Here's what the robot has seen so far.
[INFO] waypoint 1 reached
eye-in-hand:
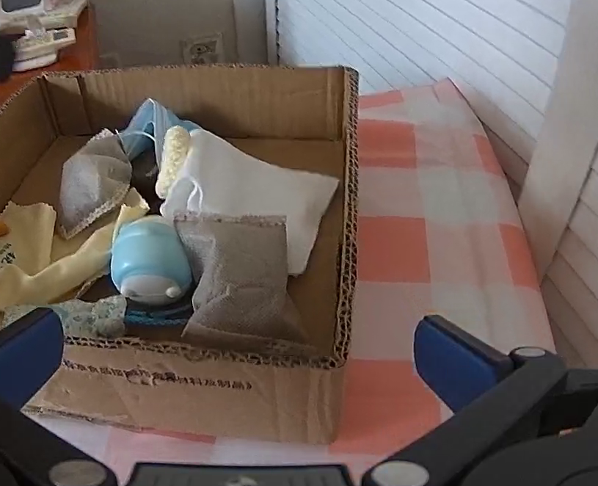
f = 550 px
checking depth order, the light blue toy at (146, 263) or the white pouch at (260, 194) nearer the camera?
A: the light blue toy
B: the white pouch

A

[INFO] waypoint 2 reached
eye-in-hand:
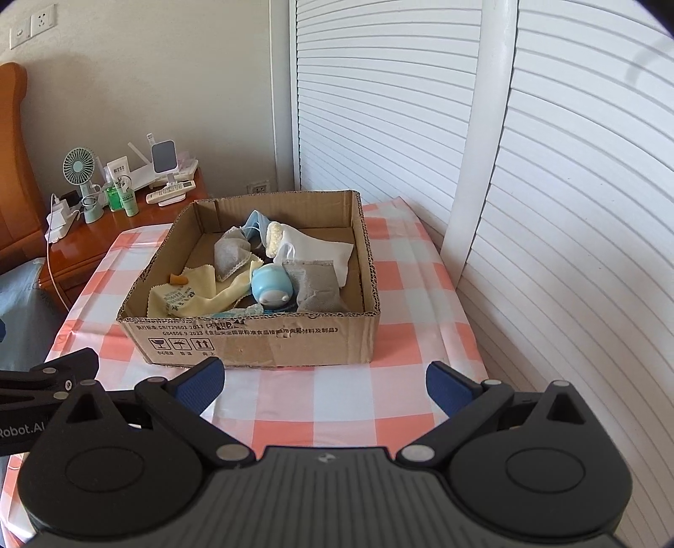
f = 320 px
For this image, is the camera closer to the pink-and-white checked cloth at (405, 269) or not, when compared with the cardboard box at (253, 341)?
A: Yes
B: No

B

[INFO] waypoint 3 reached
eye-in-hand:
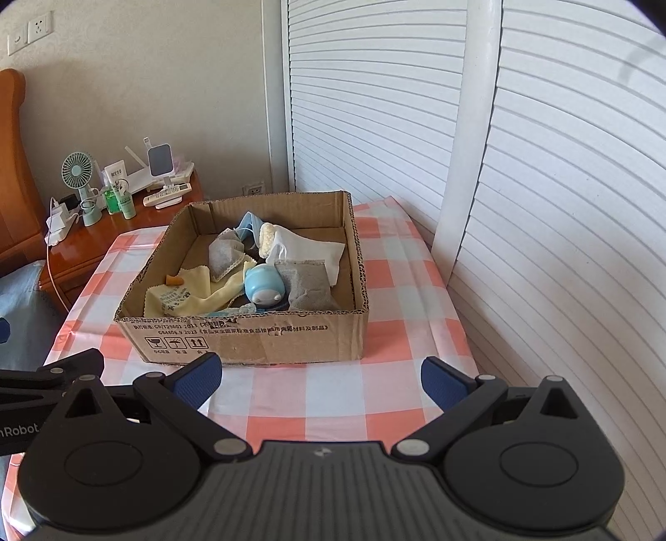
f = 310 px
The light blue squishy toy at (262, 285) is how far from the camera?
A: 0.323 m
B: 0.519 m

A

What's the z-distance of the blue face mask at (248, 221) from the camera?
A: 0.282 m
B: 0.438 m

B

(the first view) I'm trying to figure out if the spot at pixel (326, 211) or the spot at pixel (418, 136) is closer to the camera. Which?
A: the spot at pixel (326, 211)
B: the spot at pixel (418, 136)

A

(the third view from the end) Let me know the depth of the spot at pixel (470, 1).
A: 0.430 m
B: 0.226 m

A

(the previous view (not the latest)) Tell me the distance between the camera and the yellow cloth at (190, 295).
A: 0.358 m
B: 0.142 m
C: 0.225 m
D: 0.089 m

A

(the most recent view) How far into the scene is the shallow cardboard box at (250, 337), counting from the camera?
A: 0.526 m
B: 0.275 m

B

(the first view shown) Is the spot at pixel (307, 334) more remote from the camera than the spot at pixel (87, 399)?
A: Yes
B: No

A

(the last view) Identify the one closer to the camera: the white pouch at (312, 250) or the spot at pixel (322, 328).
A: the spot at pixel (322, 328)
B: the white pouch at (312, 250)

A

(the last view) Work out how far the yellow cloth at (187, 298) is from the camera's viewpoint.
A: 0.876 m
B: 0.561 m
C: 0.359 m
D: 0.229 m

C

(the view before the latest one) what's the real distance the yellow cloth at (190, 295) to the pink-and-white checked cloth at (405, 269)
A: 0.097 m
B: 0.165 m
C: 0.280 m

C

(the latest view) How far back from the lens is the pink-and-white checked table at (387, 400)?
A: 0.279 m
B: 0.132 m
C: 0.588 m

A

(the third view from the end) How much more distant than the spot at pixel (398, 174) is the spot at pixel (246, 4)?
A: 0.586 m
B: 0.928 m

A

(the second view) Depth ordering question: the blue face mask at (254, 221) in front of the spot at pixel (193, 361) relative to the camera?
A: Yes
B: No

B

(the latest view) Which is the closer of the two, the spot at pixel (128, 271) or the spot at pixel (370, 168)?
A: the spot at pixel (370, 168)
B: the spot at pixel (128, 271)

B

